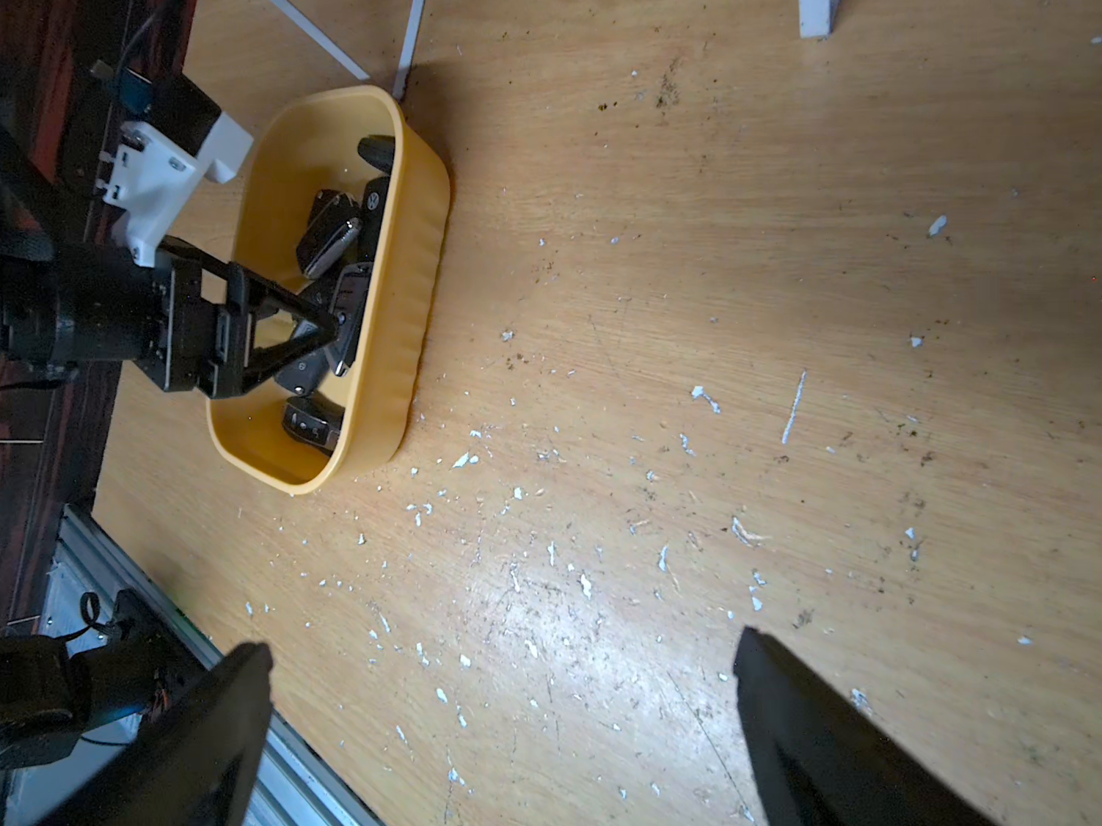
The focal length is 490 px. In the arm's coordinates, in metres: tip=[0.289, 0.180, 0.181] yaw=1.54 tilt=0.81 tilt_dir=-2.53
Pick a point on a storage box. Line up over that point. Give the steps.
Storage box: pixel (401, 292)
Spot straight below the gripper: (685, 547)
Error right in the picture ≈ -0.154 m
Error up in the picture ≈ 0.137 m
Picture right, in the arm's axes = (cos(yaw), sin(yaw)) = (cos(1.54), sin(1.54)) = (0.031, 1.000)
Picture up, in the arm's axes = (-sin(yaw), cos(yaw)) = (-1.000, 0.031)
Move = error right × picture right + error up × picture up = -0.154 × (0.031, 1.000) + 0.137 × (-1.000, 0.031) = (-0.142, -0.150) m
New position = tip + move = (0.289, 0.180) + (-0.142, -0.150) = (0.147, 0.030) m
Length of the move = √((-0.142)² + (-0.150)²) = 0.207 m
Lined up already (within 0.02 m)? 0.207 ≥ 0.02, so no
